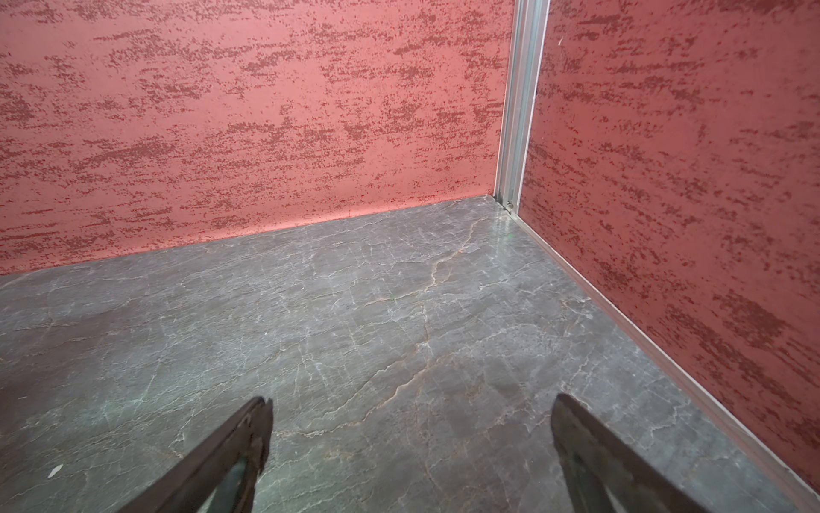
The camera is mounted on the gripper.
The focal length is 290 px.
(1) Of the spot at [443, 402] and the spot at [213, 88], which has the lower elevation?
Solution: spot at [443, 402]
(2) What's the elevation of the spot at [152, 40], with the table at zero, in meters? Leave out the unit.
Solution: 0.230
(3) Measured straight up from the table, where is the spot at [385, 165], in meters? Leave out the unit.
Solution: 0.059
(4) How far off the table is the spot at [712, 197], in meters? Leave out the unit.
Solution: 0.098
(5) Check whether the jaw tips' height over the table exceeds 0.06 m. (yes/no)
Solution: yes
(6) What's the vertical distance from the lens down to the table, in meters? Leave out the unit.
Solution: 0.215
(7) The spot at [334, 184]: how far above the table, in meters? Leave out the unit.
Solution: 0.041
